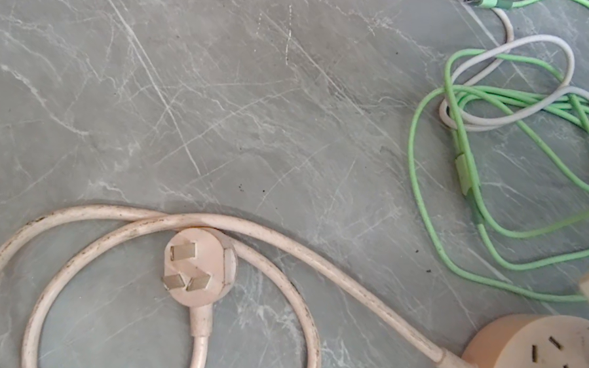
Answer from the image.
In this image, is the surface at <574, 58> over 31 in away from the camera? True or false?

False.

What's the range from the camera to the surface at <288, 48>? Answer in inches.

Around 11.0 in.

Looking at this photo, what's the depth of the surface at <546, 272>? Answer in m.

The camera is 0.281 m from the surface at <546, 272>.

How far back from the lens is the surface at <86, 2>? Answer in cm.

Looks like 25.5 cm.

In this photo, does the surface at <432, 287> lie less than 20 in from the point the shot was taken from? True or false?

True.

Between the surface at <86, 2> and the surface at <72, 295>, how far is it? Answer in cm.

They're about 16.2 cm apart.

